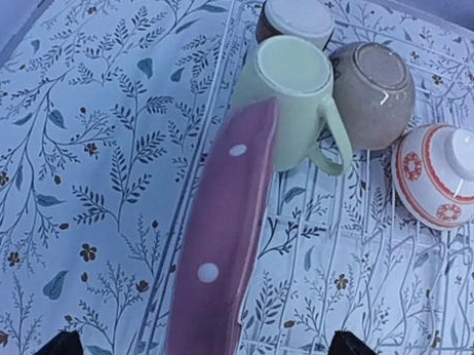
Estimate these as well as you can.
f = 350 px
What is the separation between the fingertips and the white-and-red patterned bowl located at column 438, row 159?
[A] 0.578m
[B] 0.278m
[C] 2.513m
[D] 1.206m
[B] 0.278m

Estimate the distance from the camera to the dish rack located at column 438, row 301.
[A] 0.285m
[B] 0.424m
[A] 0.285m

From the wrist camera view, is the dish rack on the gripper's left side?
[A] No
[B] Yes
[A] No

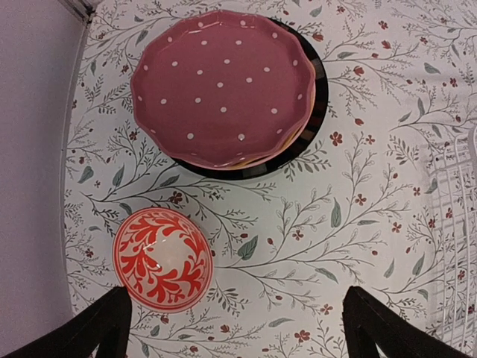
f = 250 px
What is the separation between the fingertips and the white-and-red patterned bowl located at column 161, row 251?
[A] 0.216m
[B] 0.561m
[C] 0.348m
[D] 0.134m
[A] 0.216m

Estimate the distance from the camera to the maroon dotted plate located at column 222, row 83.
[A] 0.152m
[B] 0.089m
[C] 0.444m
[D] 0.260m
[D] 0.260m

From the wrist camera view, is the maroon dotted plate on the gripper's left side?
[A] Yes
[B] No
[A] Yes

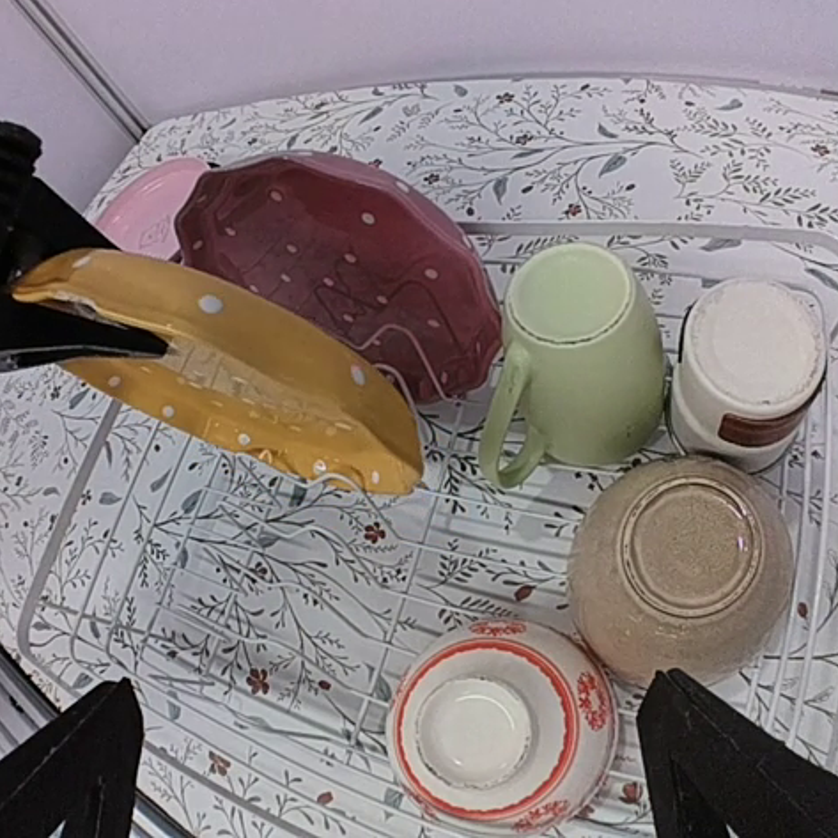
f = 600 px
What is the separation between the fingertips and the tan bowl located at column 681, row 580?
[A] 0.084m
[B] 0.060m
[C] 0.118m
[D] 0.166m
[D] 0.166m

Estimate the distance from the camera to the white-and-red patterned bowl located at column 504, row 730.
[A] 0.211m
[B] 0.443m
[A] 0.211m

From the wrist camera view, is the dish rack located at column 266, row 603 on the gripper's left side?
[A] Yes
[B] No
[A] Yes

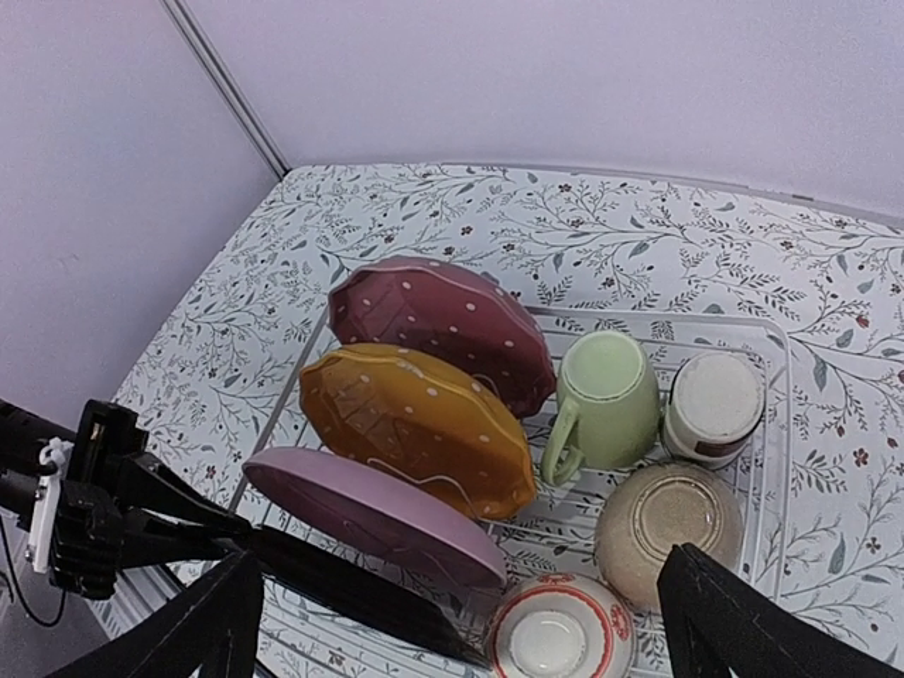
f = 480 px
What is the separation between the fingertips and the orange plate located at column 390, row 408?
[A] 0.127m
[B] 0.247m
[B] 0.247m

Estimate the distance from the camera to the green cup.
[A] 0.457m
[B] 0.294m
[B] 0.294m

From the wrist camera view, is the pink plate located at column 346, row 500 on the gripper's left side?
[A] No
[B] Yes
[B] Yes

